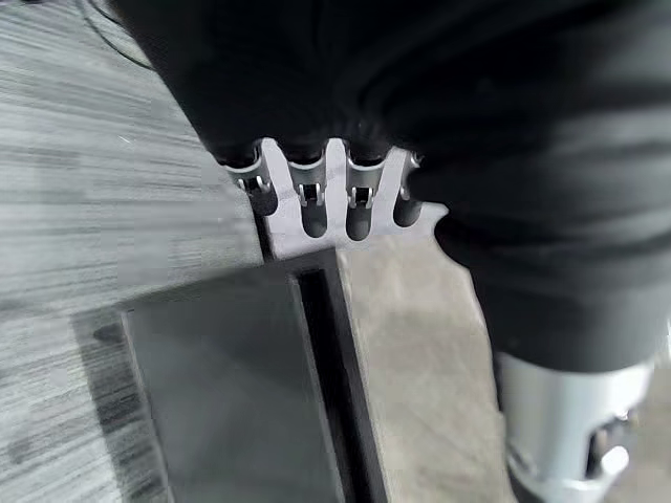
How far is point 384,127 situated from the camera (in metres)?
0.068

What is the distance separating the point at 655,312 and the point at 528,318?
0.020m

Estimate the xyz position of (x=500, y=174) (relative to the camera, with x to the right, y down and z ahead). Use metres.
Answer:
(0.025, -0.015, 0.052)

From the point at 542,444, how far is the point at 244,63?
10.9 centimetres

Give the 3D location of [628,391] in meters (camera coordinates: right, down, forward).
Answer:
(0.059, 0.025, 0.067)

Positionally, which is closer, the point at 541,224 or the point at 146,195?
the point at 541,224

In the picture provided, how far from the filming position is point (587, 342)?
0.199 ft

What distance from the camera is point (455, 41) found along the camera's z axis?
47 millimetres

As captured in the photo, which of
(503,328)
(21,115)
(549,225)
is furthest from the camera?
(21,115)

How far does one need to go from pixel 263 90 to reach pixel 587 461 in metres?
0.114

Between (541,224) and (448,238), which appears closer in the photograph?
(541,224)

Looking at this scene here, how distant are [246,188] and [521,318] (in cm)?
13.3

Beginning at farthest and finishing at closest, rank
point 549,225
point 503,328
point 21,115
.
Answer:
point 21,115, point 503,328, point 549,225

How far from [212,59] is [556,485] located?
128 millimetres

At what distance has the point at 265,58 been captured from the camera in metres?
0.062

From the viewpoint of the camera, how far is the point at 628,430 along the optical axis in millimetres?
74

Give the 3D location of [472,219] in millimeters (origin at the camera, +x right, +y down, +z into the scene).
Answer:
(25, -10, 64)

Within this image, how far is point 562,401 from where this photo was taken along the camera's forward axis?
0.072 meters

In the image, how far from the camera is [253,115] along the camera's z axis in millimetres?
81

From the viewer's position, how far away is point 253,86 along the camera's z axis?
7.1 centimetres

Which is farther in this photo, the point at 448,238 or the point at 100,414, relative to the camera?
the point at 100,414

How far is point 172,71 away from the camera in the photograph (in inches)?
2.79

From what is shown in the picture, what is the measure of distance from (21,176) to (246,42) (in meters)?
0.810
